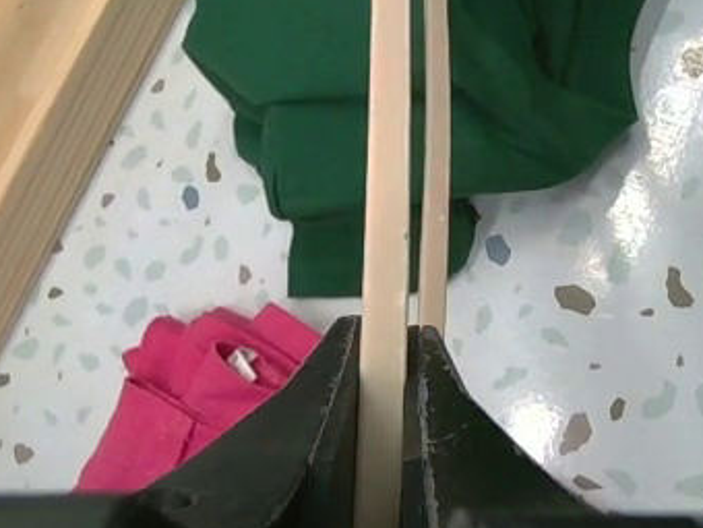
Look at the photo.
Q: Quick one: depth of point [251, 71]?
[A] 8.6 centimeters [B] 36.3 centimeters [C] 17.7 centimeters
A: B
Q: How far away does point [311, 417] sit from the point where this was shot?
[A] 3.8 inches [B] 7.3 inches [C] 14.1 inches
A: A
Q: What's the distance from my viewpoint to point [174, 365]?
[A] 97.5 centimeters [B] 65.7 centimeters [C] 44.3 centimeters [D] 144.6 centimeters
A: C
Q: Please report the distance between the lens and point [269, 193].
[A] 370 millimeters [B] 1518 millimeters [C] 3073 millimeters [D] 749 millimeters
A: A
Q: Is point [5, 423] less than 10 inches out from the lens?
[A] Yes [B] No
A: B
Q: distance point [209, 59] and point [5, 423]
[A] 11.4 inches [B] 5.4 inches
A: A
